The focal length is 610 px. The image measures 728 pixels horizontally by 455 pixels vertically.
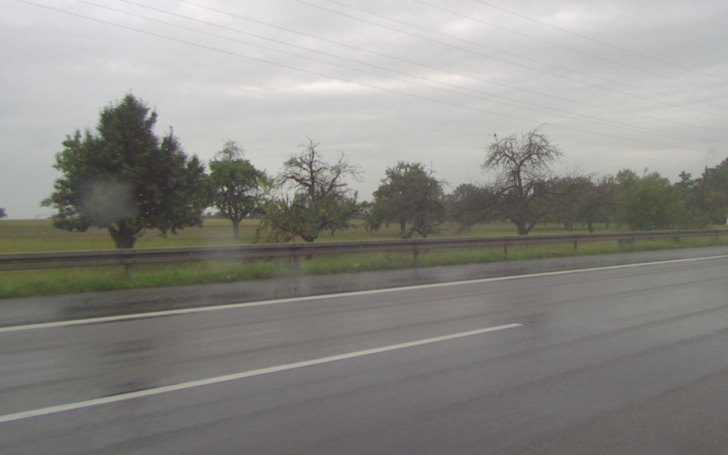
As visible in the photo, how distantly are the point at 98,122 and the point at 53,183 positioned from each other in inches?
143

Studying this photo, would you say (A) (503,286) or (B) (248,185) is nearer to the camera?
(A) (503,286)

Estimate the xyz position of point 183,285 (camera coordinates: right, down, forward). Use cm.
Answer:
(-373, 115, 1293)

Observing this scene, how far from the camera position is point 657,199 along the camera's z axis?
56.6m

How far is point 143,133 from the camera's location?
98.6ft

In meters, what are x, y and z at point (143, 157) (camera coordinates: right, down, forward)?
(-10.42, -3.25, 29.56)

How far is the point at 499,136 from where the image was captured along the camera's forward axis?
153 feet

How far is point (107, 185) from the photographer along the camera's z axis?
28989 millimetres

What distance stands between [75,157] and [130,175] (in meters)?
2.43

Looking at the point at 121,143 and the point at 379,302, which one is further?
the point at 121,143

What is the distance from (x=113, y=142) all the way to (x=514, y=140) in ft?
93.9

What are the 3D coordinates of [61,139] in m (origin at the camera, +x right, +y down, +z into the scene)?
(-13.37, -3.80, 27.87)

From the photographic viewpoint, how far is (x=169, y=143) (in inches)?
1189

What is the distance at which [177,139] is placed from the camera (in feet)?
100

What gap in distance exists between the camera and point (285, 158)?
33.7 meters

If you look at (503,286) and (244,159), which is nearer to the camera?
(503,286)

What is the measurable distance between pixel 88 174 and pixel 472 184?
28814mm

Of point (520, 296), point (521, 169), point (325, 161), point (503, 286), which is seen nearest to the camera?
point (520, 296)

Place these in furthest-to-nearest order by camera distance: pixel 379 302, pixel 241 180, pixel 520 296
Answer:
1. pixel 241 180
2. pixel 520 296
3. pixel 379 302

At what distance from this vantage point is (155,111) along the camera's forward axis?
30533 millimetres

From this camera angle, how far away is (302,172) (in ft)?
120

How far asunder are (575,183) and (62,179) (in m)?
33.3

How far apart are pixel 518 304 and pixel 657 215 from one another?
2130 inches
